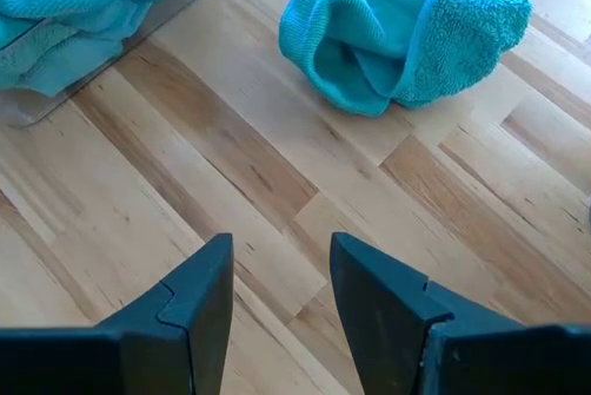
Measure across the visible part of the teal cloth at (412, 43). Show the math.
Physical span ≈ 15.1 cm
Edges: (279, 43), (516, 43)
Span in pixels = 516 - 279 = 237 px
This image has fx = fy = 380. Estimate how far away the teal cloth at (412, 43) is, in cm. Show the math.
Distance = focal length × physical span / span in pixels = 380 × 15.1 / 237 = 24.2 cm
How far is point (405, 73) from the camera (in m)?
0.26
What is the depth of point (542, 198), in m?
0.28
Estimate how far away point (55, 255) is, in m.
0.29
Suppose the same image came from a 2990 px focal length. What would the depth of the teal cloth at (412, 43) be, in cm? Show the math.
Distance = focal length × physical span / span in pixels = 2990 × 15.1 / 237 = 190.5 cm
